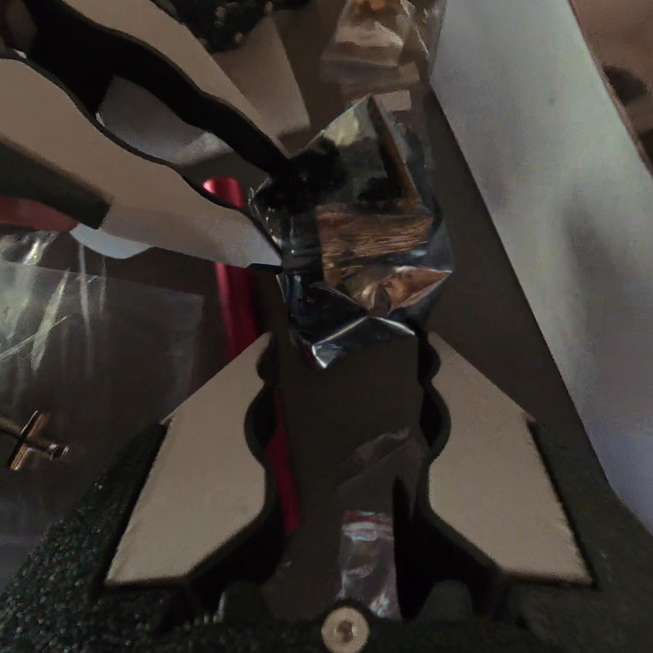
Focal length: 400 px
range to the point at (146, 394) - 18.8 cm
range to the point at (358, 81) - 23.0 cm
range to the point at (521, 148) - 16.4 cm
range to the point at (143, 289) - 20.4 cm
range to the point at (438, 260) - 13.6 cm
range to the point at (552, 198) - 15.2 cm
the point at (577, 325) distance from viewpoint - 15.5 cm
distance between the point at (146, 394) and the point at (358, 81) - 19.3 cm
